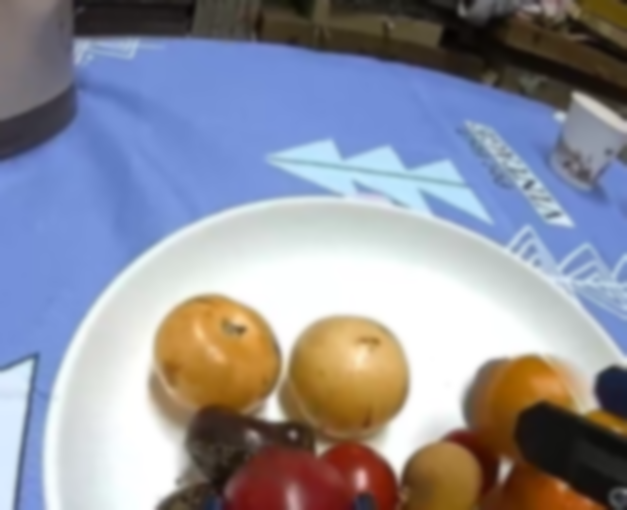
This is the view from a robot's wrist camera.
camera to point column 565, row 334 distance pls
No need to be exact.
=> 0.24 metres.
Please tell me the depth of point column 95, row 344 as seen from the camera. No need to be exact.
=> 0.16 metres.
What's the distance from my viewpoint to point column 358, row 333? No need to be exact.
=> 0.18 metres.
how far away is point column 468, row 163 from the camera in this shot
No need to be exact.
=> 0.43 metres.
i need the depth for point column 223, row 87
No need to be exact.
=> 0.44 metres.
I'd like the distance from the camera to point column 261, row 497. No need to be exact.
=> 0.10 metres.
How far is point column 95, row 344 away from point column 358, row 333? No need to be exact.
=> 0.09 metres.
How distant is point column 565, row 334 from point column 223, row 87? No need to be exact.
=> 0.35 metres.
